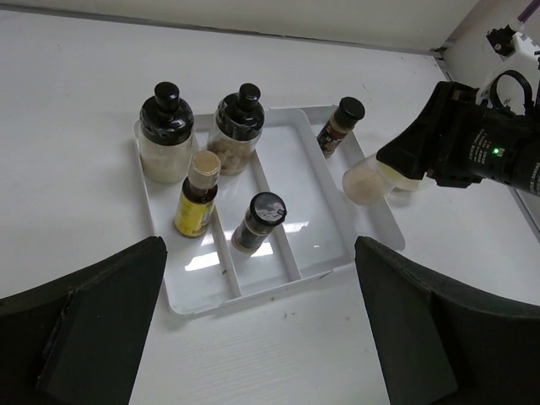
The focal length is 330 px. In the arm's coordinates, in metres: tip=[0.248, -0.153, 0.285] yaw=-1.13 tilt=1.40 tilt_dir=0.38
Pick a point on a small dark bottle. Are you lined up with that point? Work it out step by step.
Small dark bottle: pixel (349, 113)
Spot straight below the gripper: (195, 331)
Gap right in the image ≈ 0.173 m
Gap up in the image ≈ 0.279 m
Image right, in the arm's axes = (cos(yaw), sin(yaw)) = (cos(-1.13), sin(-1.13)) = (0.427, -0.904)
Image up, in the arm's axes = (-sin(yaw), cos(yaw)) = (0.904, 0.427)
Move = gap right × image right + gap up × image up = 0.173 × (0.427, -0.904) + 0.279 × (0.904, 0.427) = (0.326, -0.037) m
Target = tip + move = (0.248, -0.153) + (0.326, -0.037) = (0.574, -0.190) m
Distance to move = √(0.326² + (-0.037)²) = 0.328 m
Lined up (within 0.02 m)? 0.328 ≥ 0.02, so no
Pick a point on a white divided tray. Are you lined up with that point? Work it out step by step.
White divided tray: pixel (208, 276)
Spot straight below the gripper: (195, 331)
Gap right in the image ≈ 0.010 m
Gap up in the image ≈ 0.065 m
Image right, in the arm's axes = (cos(yaw), sin(yaw)) = (cos(-1.13), sin(-1.13)) = (0.427, -0.904)
Image up, in the arm's axes = (-sin(yaw), cos(yaw)) = (0.904, 0.427)
Move = gap right × image right + gap up × image up = 0.010 × (0.427, -0.904) + 0.065 × (0.904, 0.427) = (0.063, 0.019) m
Target = tip + move = (0.248, -0.153) + (0.063, 0.019) = (0.311, -0.134) m
Distance to move = √(0.063² + 0.019²) = 0.066 m
Lined up (within 0.02 m)? 0.066 ≥ 0.02, so no
